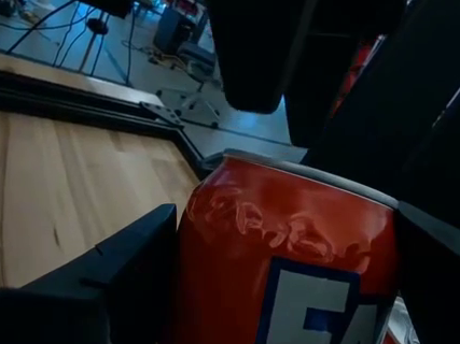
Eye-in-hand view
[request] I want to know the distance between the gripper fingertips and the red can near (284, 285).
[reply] Approx. 3.3cm
